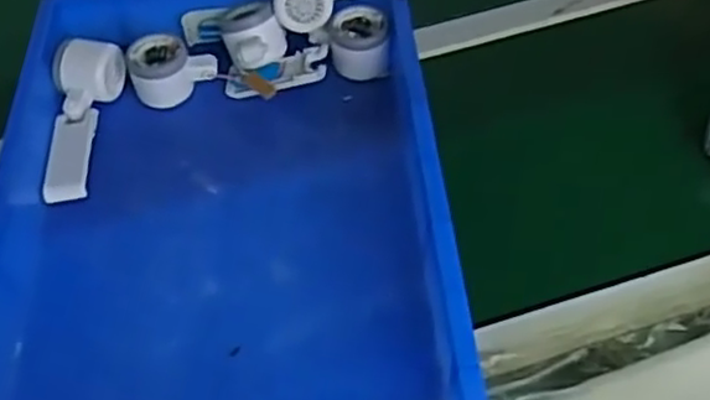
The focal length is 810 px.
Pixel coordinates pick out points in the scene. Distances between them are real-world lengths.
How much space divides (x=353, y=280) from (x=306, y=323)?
0.173 ft

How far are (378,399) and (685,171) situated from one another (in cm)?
35.6

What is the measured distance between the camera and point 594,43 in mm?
796

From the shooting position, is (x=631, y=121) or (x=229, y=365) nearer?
(x=229, y=365)

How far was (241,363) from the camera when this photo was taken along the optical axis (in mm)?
621

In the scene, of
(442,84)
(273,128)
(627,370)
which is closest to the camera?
(627,370)

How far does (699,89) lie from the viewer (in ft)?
2.433

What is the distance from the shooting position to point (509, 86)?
833 millimetres

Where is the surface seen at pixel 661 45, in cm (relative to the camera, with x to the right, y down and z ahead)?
(28.3, -14.4, 76.1)

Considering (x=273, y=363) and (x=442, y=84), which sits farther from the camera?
(x=442, y=84)

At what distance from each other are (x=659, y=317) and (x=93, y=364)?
1.416 feet

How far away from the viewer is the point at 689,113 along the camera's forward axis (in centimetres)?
74.3

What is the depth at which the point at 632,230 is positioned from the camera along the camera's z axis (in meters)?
0.757

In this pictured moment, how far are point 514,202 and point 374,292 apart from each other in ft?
0.759

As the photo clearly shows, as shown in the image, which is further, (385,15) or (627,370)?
(385,15)

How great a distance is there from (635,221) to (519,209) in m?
0.109

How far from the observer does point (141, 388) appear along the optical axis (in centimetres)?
60.3

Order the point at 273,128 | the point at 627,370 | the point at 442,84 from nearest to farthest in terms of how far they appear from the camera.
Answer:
the point at 627,370 < the point at 273,128 < the point at 442,84

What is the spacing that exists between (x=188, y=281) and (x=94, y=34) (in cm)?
30.2

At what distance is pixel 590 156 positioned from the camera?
31.11 inches

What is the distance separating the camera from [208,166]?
0.742 meters

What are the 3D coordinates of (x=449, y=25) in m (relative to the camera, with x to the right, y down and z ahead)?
(0.103, -0.191, 0.886)

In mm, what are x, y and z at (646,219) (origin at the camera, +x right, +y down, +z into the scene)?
(265, 18, 753)
